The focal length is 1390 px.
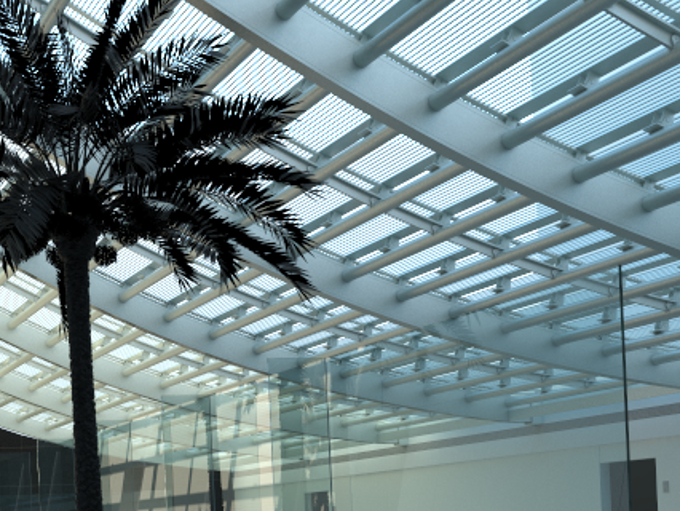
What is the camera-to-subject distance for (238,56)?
16.2 metres

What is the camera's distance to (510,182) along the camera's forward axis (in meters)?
16.0

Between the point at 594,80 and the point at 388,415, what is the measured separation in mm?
5665

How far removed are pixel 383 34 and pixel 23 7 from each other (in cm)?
361

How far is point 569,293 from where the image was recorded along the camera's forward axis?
330 inches

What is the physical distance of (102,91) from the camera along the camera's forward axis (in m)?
14.5

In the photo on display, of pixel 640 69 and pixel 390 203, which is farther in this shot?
pixel 390 203

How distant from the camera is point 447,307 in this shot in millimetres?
22374

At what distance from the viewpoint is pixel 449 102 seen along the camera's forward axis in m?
15.5

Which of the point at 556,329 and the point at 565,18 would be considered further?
the point at 565,18

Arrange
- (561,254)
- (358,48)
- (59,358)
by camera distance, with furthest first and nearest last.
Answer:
(59,358) → (561,254) → (358,48)

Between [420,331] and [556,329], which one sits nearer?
[556,329]

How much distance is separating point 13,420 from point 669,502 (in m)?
23.8

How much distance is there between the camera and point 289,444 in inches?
440

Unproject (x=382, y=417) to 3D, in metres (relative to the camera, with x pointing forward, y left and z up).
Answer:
(10.49, -0.32, -1.21)

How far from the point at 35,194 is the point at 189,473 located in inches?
123

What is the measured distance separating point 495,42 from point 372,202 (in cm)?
430

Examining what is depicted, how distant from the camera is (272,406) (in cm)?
1118

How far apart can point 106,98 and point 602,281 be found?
7.77 m

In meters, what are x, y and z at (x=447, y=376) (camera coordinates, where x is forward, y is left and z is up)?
(9.63, -0.74, -0.82)

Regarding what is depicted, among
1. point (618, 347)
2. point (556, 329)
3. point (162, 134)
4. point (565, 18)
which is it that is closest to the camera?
point (618, 347)

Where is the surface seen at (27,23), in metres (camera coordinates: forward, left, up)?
(13.57, 2.94, 2.15)

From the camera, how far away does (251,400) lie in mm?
12923
